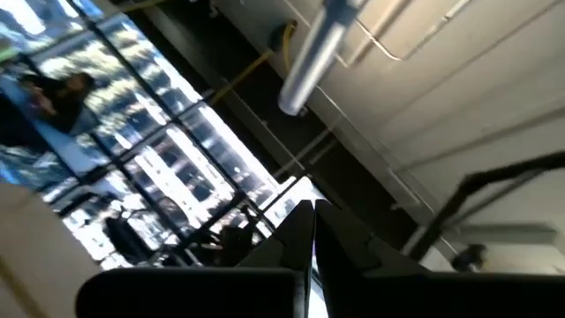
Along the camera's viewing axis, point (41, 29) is 2.84 m out.
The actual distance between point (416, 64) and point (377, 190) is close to 1.74 m.
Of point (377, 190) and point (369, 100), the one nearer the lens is point (369, 100).
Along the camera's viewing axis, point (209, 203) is 3.29 m out.
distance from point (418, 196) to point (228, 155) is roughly 2.20 m
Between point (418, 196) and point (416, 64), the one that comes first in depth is point (416, 64).
